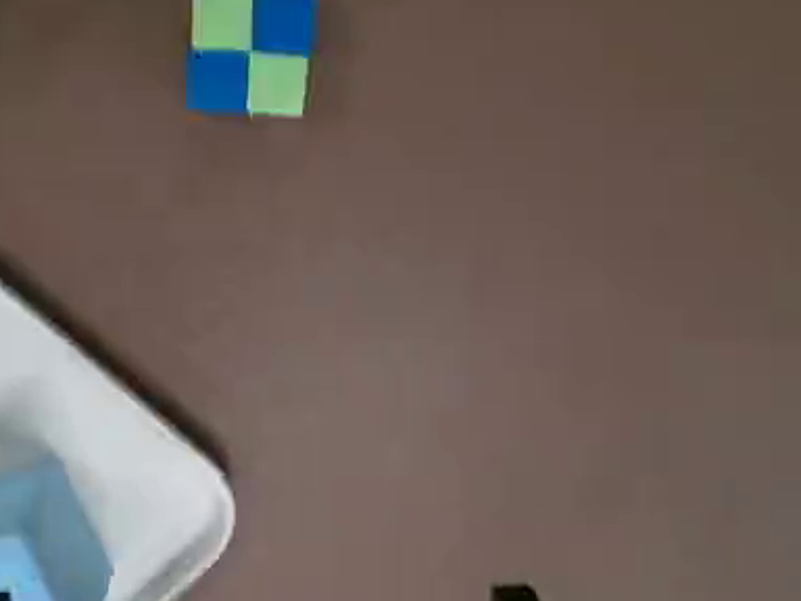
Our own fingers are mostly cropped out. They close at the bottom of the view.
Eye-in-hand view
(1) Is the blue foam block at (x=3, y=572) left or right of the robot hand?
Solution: left
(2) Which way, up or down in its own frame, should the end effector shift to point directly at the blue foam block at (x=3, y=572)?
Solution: down
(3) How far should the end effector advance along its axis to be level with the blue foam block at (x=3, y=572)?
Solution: 12 cm
